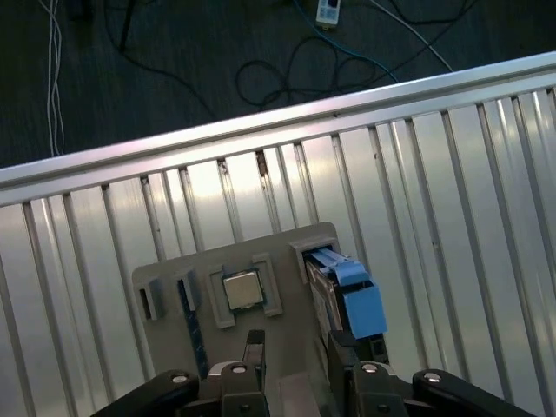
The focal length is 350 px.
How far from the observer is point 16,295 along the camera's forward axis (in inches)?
13.30

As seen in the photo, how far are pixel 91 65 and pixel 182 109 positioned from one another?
349mm

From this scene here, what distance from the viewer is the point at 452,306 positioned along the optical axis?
0.36 m

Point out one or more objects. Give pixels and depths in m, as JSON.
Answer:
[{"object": "processor chip", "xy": [242, 288], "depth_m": 0.327}]

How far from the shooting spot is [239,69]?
118.5 centimetres

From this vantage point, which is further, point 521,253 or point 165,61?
point 165,61

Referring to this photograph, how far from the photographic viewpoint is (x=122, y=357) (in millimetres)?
342

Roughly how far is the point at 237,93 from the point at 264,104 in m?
0.10

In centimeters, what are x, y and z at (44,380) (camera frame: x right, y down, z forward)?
(-23.1, 16.6, 33.8)

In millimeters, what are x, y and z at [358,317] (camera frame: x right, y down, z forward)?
(46, 58, 192)

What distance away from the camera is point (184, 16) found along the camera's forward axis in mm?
1178

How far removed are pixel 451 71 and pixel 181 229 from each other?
4.077ft

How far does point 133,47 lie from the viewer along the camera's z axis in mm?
1171

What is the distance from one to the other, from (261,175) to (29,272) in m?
0.25

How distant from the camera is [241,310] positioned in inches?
13.28

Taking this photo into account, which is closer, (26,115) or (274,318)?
(274,318)

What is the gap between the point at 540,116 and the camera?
1.194 feet
